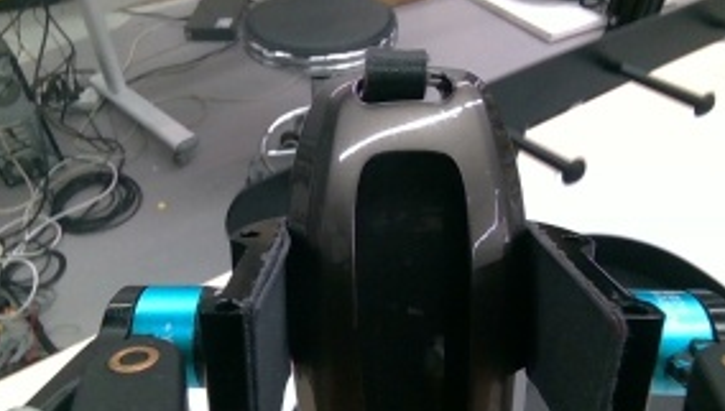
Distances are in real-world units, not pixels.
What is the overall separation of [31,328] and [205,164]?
1.988 ft

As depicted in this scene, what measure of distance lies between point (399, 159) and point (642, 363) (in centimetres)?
4.1

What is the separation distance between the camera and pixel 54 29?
83.17 inches

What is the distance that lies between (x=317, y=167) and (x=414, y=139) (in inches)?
0.58

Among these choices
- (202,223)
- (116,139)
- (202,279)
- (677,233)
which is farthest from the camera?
(116,139)

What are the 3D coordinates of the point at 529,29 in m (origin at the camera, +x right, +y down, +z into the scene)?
(0.624, -0.657, 2.120)

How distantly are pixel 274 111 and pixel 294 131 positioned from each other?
28.6 centimetres

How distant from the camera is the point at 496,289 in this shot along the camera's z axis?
84 millimetres

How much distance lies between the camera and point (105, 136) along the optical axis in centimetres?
161.0

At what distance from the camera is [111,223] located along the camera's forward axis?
1.35 meters

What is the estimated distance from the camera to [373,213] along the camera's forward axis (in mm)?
81

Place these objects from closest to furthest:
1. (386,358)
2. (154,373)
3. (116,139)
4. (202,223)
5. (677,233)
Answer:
1. (154,373)
2. (386,358)
3. (677,233)
4. (202,223)
5. (116,139)

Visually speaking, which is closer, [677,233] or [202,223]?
[677,233]

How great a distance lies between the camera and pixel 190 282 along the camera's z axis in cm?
122.2

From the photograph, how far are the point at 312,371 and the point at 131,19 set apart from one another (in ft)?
7.99

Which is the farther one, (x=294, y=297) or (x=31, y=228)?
(x=31, y=228)

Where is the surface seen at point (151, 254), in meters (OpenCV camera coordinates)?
(-0.492, 0.114, 1.279)

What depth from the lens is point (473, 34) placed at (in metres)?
2.13

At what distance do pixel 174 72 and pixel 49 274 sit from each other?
91.1cm

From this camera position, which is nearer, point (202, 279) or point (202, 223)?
point (202, 279)

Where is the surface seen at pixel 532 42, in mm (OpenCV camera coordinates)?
(625, -600, 2089)

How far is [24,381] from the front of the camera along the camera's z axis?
33.4cm

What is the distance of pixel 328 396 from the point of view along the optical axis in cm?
8.5
